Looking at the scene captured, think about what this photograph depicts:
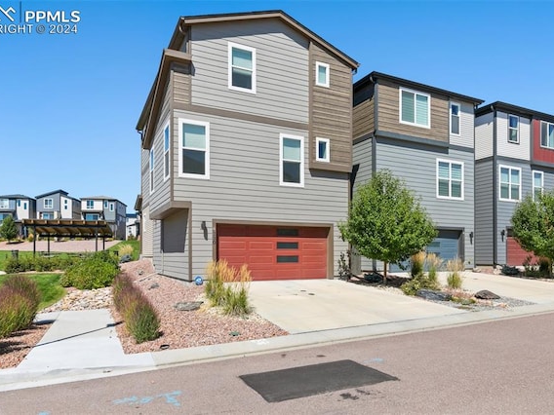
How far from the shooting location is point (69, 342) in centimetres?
801

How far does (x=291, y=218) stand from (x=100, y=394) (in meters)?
11.1

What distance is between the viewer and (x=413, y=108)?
1978cm

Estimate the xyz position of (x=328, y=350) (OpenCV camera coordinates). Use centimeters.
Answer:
(95, 264, 766)

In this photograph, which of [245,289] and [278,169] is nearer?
[245,289]

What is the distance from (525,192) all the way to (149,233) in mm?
21961

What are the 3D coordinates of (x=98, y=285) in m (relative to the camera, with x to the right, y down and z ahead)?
(-6.70, 2.94, 15.35)

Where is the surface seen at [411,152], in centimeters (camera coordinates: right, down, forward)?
(632, -260, 1959)

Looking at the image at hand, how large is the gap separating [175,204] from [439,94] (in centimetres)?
1418

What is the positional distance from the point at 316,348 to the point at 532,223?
16.0 meters

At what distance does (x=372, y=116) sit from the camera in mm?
18919

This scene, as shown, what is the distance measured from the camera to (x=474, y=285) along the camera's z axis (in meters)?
16.4

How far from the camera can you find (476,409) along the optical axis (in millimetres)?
4793

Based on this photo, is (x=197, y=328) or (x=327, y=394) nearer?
(x=327, y=394)

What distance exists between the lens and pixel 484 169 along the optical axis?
921 inches

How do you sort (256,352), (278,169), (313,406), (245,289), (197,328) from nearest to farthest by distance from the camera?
(313,406) → (256,352) → (197,328) → (245,289) → (278,169)

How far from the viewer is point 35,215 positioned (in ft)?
222

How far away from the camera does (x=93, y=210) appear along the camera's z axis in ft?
222

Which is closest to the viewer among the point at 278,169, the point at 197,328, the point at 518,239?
the point at 197,328

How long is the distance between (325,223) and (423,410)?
39.6 feet

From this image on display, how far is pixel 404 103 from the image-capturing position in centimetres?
1954

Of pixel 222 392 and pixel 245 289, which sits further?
pixel 245 289

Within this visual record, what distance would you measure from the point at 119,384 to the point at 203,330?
116 inches
